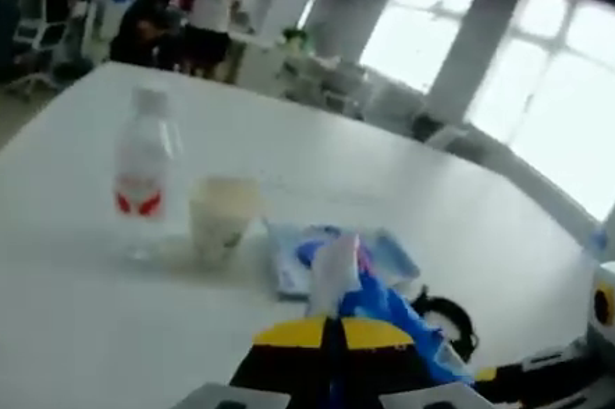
camera-to-cup distance (millimeters) = 283
length (the cup) (millimeters) = 90
